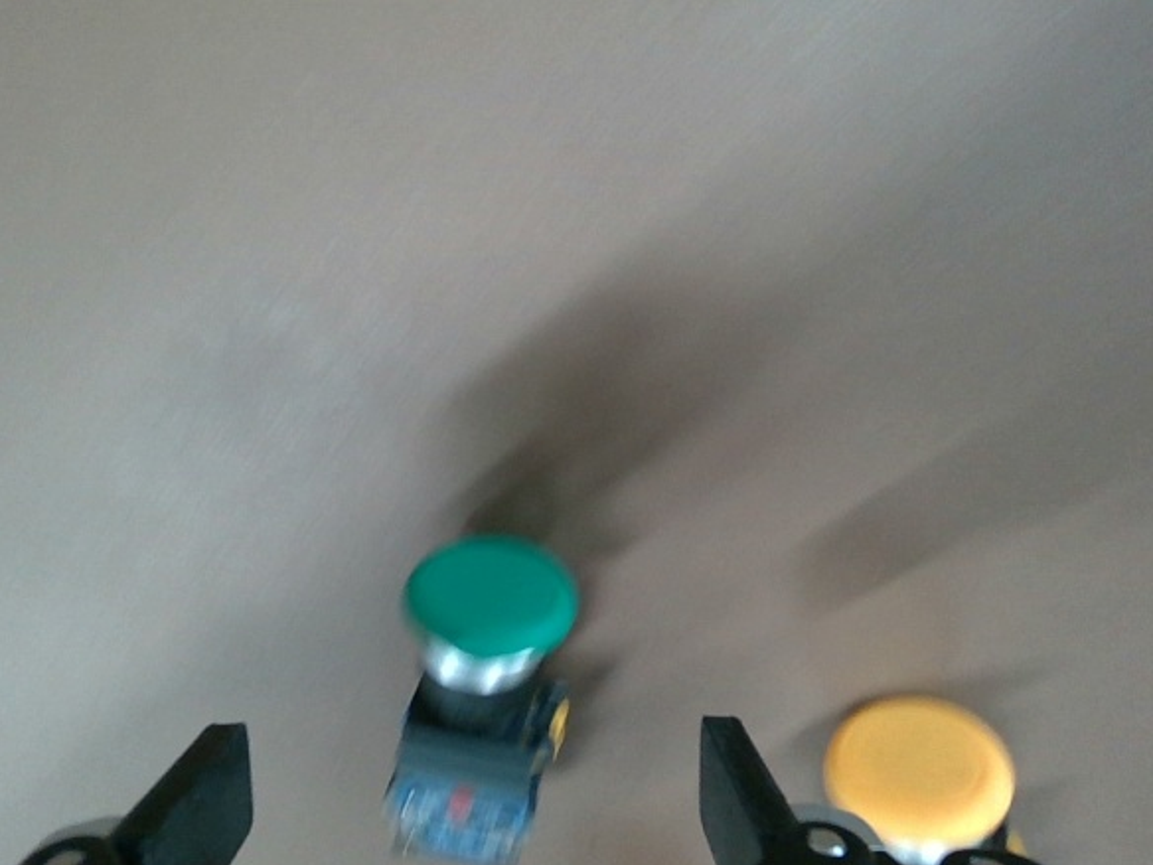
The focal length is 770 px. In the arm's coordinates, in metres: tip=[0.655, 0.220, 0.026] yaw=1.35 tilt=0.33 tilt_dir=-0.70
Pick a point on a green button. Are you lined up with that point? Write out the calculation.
Green button: pixel (496, 597)
Spot straight below the gripper: (486, 712)
Error right in the picture ≈ 0.002 m
Error up in the picture ≈ 0.026 m
Picture right, in the arm's axes = (cos(yaw), sin(yaw)) = (cos(1.35), sin(1.35)) = (0.219, 0.976)
Picture up, in the arm's axes = (-sin(yaw), cos(yaw)) = (-0.976, 0.219)
Move = error right × picture right + error up × picture up = 0.002 × (0.219, 0.976) + 0.026 × (-0.976, 0.219) = (-0.025, 0.008) m
Goal = tip + move = (0.655, 0.220) + (-0.025, 0.008) = (0.630, 0.228) m
Distance to move = √((-0.025)² + 0.008²) = 0.026 m
Lined up (within 0.02 m)? 0.026 ≥ 0.02, so no
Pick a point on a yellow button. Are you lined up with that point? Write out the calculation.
Yellow button: pixel (913, 765)
Spot straight below the gripper: (486, 712)
Error right in the picture ≈ 0.096 m
Error up in the picture ≈ -0.012 m
Picture right, in the arm's axes = (cos(yaw), sin(yaw)) = (cos(1.35), sin(1.35)) = (0.219, 0.976)
Picture up, in the arm's axes = (-sin(yaw), cos(yaw)) = (-0.976, 0.219)
Move = error right × picture right + error up × picture up = 0.096 × (0.219, 0.976) + (-0.012) × (-0.976, 0.219) = (0.033, 0.091) m
Goal = tip + move = (0.655, 0.220) + (0.033, 0.091) = (0.688, 0.311) m
Distance to move = √(0.033² + 0.091²) = 0.097 m
Lined up (within 0.02 m)? 0.097 ≥ 0.02, so no
